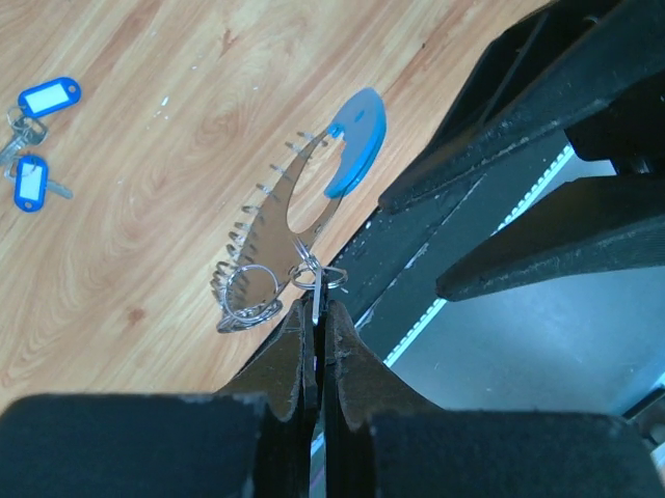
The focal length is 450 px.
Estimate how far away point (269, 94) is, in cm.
40.3
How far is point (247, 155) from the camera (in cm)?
41.2
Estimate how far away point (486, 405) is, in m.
0.544
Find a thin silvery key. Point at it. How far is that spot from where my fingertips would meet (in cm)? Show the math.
Where the fingertips would meet: at (319, 305), depth ≈ 14.9 cm
Thin silvery key: at (29, 130), depth ≈ 36.5 cm
Ahead = object depth - fingertip depth = 36.5 - 14.9 = 21.6 cm
Right of the fingertips ≈ -24.0 cm
Down from the fingertips ≈ -11.9 cm
Distance = sqrt(ahead^2 + right^2 + down^2) = sqrt(21.6^2 + (-24.0)^2 + (-11.9)^2) = 34.4 cm
